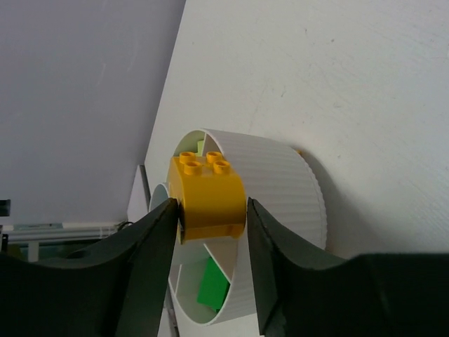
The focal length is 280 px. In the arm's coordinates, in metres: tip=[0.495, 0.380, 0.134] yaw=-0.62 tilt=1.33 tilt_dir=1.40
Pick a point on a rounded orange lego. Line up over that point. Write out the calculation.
Rounded orange lego: at (207, 190)
Spot straight below the gripper: (345, 209)
Offset right in the picture ~ 0.008 m (measured parallel to the ground, though from here the point appears left of the landing spot)
Offset up in the picture ~ 0.006 m
Picture right, in the arm's axes = (cos(yaw), sin(yaw)) = (cos(-0.62), sin(-0.62)) = (0.814, -0.581)
Picture up, in the arm's axes = (-sin(yaw), cos(yaw)) = (0.581, 0.814)
Move = offset right * picture right + offset up * picture up = 0.008 * (0.814, -0.581) + 0.006 * (0.581, 0.814) = (0.010, 0.000) m
New position = tip + move = (0.495, 0.380) + (0.010, 0.000) = (0.505, 0.380) m
Distance to move = sqrt(0.010**2 + 0.000**2) = 0.010 m
Lined up before the move (within 0.02 m)? 0.010 < 0.02, so yes
